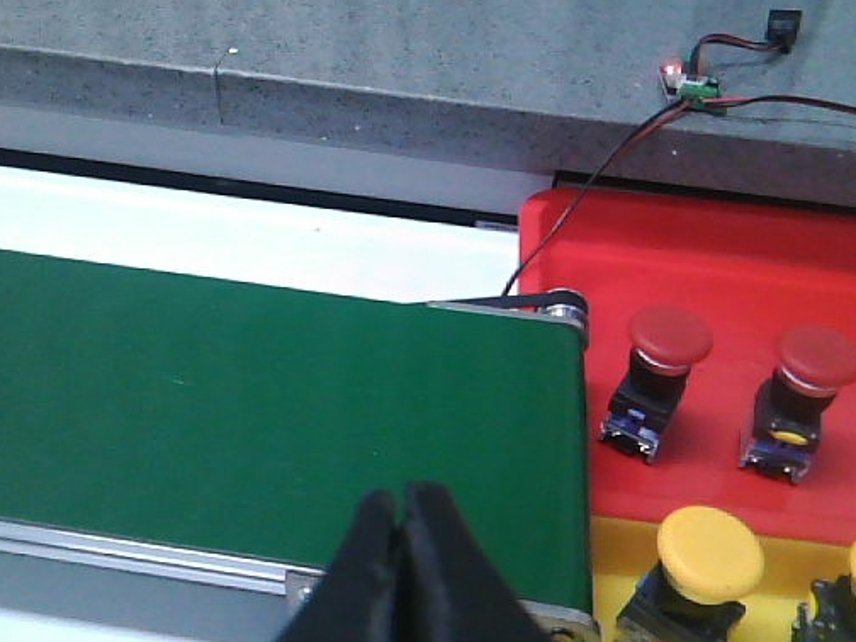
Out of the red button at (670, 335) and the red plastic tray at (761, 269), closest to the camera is the red button.
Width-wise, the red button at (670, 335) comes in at 3.6 cm.
